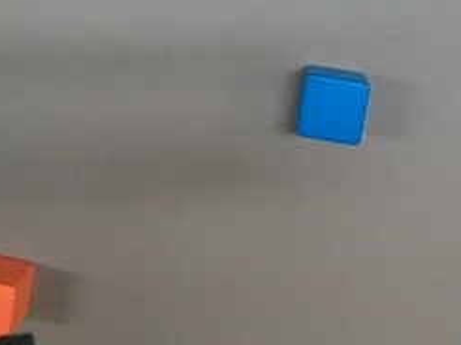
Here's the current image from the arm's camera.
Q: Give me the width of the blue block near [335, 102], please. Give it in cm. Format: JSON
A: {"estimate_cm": 5}
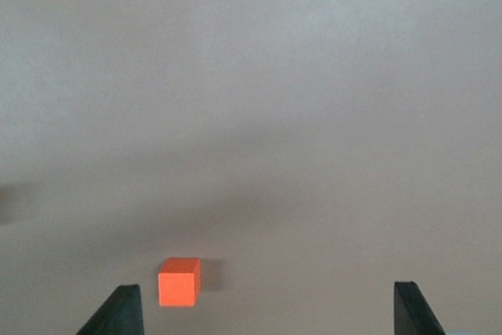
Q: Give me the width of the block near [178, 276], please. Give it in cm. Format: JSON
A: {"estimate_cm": 6}
